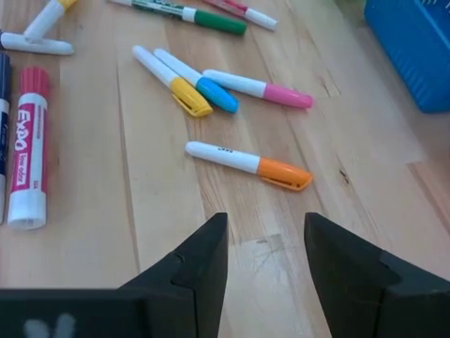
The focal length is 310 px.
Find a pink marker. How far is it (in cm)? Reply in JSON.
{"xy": [283, 95], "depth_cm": 23.3}
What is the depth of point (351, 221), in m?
0.202
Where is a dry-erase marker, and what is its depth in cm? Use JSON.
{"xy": [278, 173], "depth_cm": 20.2}
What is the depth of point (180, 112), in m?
0.229
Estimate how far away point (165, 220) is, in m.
0.191
